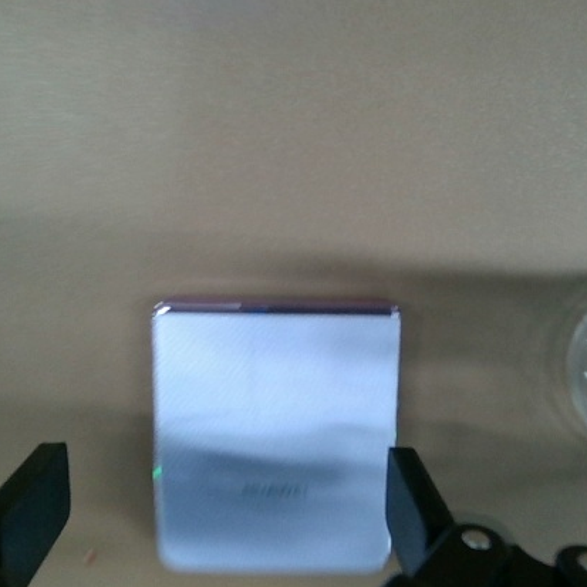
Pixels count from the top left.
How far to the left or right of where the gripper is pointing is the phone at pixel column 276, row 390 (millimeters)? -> Roughly 13mm right.
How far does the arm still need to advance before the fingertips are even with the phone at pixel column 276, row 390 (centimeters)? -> 0.9cm along the approach axis.
